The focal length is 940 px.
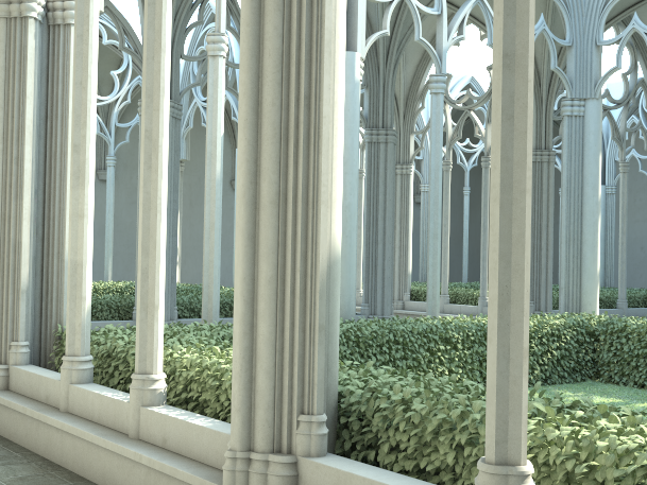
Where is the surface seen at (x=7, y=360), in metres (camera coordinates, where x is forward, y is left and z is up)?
(8.72, 2.92, -1.09)

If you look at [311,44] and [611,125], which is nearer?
[311,44]

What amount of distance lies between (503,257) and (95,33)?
4.93 metres

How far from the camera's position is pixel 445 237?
22.8 metres

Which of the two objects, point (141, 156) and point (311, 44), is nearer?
point (311, 44)

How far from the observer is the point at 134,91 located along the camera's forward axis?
27.8m

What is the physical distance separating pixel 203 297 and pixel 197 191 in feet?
65.0

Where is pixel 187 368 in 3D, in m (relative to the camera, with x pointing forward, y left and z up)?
(7.06, 1.02, -0.95)

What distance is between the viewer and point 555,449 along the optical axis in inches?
163

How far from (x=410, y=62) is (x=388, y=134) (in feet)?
21.4

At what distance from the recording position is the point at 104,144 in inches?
1092

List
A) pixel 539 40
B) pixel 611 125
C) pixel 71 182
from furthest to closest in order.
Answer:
pixel 611 125 → pixel 539 40 → pixel 71 182

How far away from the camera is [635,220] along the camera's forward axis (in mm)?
33213

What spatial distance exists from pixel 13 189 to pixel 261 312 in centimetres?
454

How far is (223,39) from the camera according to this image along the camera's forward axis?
10.3m

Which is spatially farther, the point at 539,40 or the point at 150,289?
the point at 539,40

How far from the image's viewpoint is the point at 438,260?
12.2 m

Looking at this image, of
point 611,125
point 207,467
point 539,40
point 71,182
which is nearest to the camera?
point 207,467

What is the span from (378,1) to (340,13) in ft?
21.4

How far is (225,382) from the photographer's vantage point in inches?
251

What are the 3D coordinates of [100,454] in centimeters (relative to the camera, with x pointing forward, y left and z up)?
(665, 157, -150)

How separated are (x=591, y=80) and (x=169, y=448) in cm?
985

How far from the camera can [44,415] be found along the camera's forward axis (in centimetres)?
741
